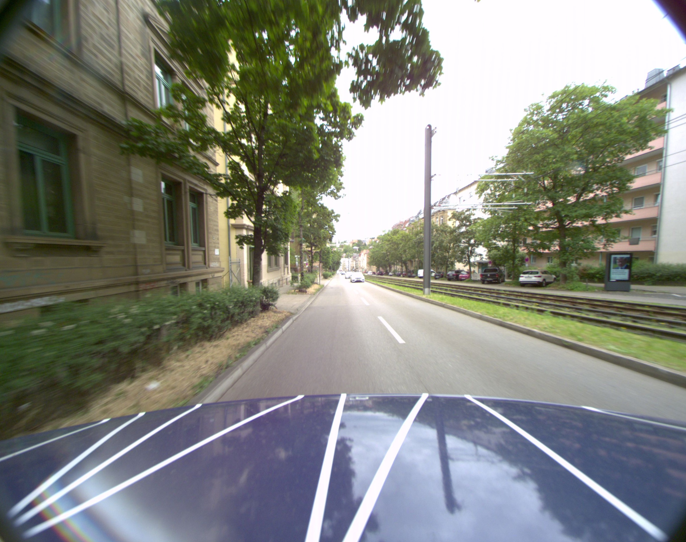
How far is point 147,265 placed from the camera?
264 inches

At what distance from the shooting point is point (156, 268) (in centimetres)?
702

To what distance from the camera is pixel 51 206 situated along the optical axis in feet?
16.3

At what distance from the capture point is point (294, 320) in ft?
26.9

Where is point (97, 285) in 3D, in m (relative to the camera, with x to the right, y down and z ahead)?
(-5.42, 0.33, 5.36)

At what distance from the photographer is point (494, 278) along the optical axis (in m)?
26.9

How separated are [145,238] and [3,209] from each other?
109 inches

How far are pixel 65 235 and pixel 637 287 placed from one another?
31.1 m

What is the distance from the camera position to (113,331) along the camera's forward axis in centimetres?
256

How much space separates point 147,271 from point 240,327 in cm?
350

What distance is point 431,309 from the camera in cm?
1000

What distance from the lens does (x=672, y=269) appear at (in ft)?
57.9

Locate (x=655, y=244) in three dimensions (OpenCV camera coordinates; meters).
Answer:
(25.84, -2.20, 19.83)

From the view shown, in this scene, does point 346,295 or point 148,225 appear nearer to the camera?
point 148,225

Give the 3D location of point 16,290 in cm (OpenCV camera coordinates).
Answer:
(-539, 32, 401)

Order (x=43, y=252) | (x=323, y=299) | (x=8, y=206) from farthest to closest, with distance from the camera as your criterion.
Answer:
(x=323, y=299)
(x=43, y=252)
(x=8, y=206)

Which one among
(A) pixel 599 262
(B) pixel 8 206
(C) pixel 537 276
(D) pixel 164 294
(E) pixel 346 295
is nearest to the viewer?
(B) pixel 8 206

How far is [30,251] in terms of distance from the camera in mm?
4118

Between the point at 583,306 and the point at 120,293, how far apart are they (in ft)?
49.6

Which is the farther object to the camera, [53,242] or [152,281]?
[152,281]

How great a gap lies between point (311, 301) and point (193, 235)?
650 centimetres

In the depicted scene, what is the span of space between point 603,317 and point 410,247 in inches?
1843

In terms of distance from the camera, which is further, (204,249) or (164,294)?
(204,249)
